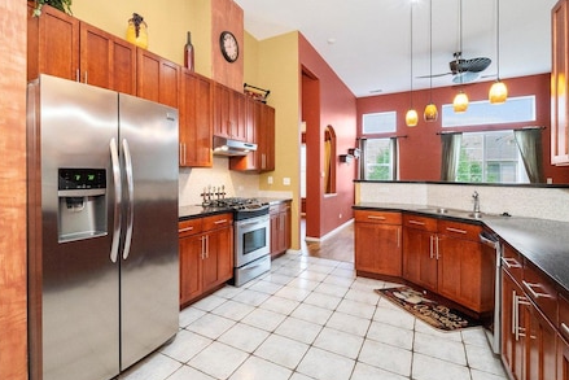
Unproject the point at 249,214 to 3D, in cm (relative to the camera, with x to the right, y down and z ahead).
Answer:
(-48, 32, 377)

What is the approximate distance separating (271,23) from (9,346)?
525 centimetres

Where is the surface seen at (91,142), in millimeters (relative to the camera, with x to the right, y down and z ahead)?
(-1141, -280, 1627)

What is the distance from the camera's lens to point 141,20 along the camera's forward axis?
2865mm

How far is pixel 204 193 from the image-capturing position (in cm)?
411

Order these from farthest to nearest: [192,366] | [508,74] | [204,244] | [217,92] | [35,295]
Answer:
1. [508,74]
2. [217,92]
3. [204,244]
4. [192,366]
5. [35,295]

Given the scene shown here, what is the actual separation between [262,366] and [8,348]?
1.51m

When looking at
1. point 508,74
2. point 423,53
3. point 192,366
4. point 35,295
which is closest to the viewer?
point 35,295

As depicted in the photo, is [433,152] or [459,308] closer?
[459,308]

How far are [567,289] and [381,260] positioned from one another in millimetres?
2802

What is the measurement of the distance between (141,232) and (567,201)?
357cm

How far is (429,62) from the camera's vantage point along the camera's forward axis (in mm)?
6974

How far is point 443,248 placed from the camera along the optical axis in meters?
3.21

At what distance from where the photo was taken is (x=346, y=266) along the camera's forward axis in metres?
4.51

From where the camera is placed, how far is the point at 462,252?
301cm

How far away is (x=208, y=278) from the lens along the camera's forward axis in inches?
124

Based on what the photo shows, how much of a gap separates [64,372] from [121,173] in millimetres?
1174

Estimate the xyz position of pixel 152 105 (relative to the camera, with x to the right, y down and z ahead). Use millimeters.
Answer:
(-964, -602, 2044)

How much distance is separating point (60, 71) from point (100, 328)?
6.17 feet

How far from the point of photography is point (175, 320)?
229cm

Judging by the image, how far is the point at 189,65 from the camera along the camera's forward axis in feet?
11.6

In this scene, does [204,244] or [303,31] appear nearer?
[204,244]

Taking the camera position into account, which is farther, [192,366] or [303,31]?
[303,31]
